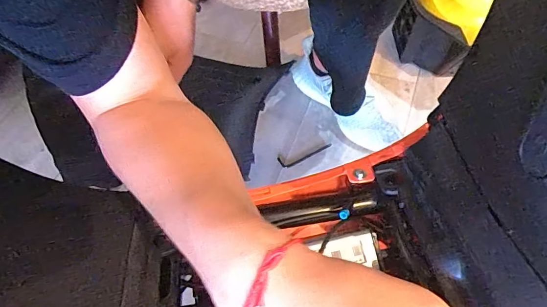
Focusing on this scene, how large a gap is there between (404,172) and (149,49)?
277mm

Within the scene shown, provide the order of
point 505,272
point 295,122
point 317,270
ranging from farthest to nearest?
point 295,122, point 505,272, point 317,270

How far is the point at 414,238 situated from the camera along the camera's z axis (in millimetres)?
372

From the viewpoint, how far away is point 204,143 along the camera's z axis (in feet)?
0.911

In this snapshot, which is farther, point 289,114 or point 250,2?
point 289,114

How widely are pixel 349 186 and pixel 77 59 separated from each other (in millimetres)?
302

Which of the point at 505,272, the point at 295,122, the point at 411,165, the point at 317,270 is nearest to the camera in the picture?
the point at 317,270

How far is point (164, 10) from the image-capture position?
0.340 metres

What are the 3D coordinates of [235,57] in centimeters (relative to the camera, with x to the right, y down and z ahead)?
(-9.1, -22.7, 91.4)

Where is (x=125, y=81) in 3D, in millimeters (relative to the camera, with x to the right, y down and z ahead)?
(-110, -54, 288)

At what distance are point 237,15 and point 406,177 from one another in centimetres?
64.4

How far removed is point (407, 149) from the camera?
0.423 metres

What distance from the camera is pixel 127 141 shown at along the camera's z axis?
296 millimetres

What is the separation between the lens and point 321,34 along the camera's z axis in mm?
561

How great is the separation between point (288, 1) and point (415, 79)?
32.8 cm

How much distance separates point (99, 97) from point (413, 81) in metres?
0.688

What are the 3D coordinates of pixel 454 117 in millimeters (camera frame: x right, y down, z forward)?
(172, -35, 367)

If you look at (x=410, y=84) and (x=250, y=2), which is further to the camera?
(x=410, y=84)

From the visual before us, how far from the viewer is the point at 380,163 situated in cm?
43.0

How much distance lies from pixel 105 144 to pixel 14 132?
1.970 feet

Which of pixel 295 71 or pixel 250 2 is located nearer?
pixel 250 2

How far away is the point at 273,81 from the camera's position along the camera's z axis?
777 millimetres

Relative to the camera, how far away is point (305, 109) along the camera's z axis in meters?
0.802
